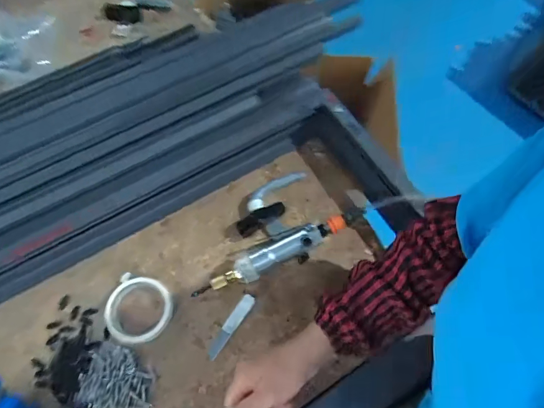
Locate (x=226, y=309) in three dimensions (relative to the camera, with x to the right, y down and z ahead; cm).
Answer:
(-7.1, 16.5, 56.7)

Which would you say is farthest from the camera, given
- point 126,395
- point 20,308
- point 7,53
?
point 7,53

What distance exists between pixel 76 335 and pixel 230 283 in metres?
0.239

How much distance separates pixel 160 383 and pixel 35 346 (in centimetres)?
19.8

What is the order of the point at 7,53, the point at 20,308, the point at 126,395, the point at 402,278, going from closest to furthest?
the point at 402,278
the point at 126,395
the point at 20,308
the point at 7,53

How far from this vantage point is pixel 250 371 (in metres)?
0.420

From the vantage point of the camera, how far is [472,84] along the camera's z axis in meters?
1.075

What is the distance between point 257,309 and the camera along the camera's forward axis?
22.16 inches

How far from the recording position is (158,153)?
2.052 ft

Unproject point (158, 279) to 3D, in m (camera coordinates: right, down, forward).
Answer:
(-0.184, 0.122, 0.585)

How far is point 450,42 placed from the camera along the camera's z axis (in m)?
0.842

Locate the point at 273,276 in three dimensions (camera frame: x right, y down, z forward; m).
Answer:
(0.003, 0.116, 0.579)

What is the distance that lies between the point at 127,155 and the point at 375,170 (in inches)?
17.27

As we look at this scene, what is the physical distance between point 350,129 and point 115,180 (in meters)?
0.417

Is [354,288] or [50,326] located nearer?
[354,288]

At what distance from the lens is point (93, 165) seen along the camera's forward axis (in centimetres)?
63.0

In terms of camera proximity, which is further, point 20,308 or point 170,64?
point 170,64

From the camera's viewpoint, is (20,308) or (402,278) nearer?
(402,278)

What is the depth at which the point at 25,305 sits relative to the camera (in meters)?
0.564

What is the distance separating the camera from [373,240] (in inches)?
23.92

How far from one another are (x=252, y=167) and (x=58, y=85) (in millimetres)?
381

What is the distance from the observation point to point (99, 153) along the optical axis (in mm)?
634

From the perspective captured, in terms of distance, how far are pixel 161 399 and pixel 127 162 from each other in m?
0.377
